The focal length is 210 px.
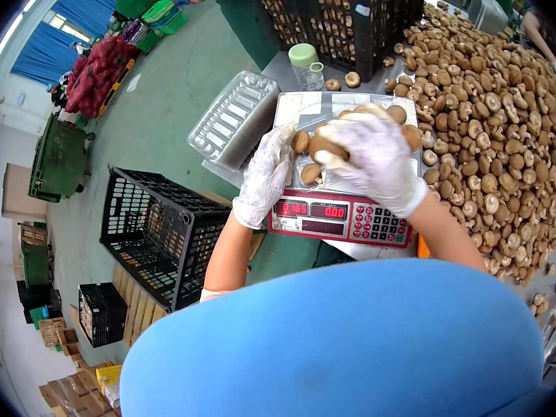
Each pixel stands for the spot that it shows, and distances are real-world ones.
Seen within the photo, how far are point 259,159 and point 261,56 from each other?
62.9cm

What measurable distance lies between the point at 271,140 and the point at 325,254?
1.139ft

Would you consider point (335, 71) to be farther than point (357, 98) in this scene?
Yes

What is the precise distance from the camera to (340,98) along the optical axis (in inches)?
14.86

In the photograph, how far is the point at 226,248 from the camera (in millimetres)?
349

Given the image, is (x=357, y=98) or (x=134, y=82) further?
(x=134, y=82)

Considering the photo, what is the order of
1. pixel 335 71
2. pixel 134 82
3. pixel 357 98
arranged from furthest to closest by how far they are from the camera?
1. pixel 134 82
2. pixel 335 71
3. pixel 357 98

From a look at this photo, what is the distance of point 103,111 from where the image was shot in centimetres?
219.6

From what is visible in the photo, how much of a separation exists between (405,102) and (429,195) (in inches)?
9.19

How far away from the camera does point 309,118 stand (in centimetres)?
39.7

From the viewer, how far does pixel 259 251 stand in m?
1.290

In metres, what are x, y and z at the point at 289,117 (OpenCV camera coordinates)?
(0.023, -0.185, 0.408)

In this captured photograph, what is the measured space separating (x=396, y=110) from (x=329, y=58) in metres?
0.316

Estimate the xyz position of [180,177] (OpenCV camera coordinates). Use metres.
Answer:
(-0.769, -0.247, 1.547)

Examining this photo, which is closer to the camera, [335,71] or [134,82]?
[335,71]

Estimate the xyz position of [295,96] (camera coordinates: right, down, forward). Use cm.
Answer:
(3.6, -23.8, 41.0)

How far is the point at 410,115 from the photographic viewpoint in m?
0.333

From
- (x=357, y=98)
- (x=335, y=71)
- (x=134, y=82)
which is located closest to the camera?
(x=357, y=98)

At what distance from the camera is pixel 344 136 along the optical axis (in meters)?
0.230

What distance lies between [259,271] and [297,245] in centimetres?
29.4

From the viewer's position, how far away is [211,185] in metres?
1.440

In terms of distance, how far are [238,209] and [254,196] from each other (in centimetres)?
3.6

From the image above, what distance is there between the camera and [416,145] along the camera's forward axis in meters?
0.298
